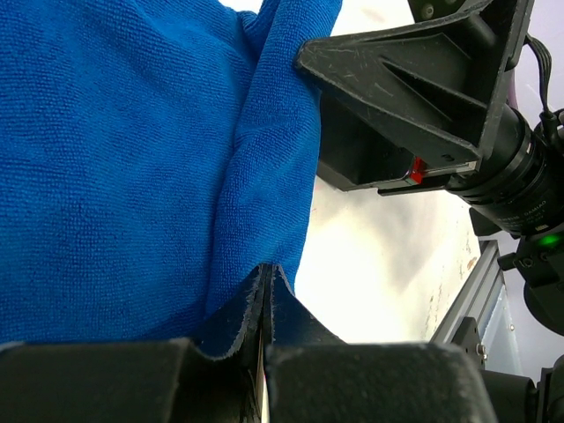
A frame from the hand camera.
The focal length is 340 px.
- Which is further off, the spot at pixel (116, 48) or the spot at pixel (368, 166)?
= spot at pixel (368, 166)
- How far does the spot at pixel (213, 174) lie from the point of view of this shot, in millimetres? A rough figure will do. Number only.
= 139
- Distance of the spot at pixel (303, 259) from camera < 80 mm? (yes/no)
= no
- Need to know the nearer one: the spot at pixel (164, 389) or the spot at pixel (355, 102).
= spot at pixel (164, 389)
- Quick one: depth of the spot at pixel (349, 255), in millimetres? A rough figure will do. Number only.
= 228
- Checking: how far is the spot at pixel (303, 259) from the spot at pixel (355, 102), in millimetres? A rough figure will do. Number only.
= 95
